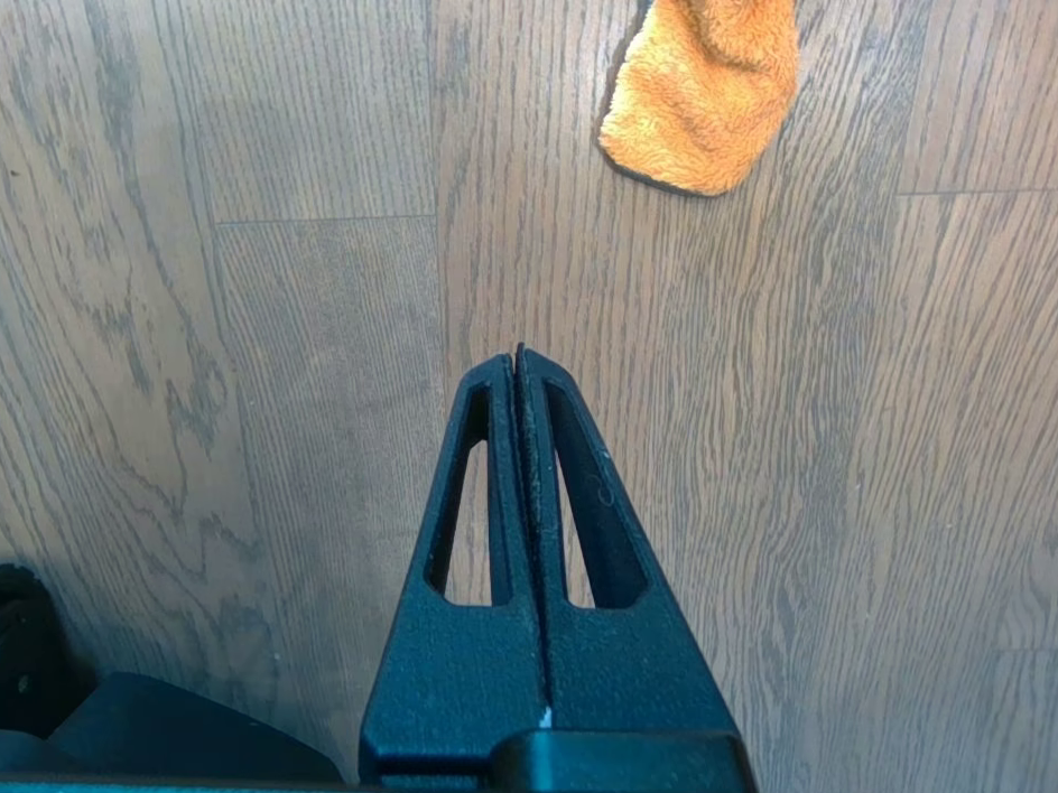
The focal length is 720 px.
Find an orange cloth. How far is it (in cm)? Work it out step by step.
Location: (705, 85)
Edges: (624, 60), (786, 110)
Apparent size = √((786 - 624)² + (110 - 60)²) = 170 px
Physical size ≈ 8.3 cm
Depth = focal length × physical size / apparent size = 720 × 8.3 / 170 = 35.2 cm
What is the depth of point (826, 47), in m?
0.368
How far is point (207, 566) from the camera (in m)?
0.487
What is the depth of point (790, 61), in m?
0.333
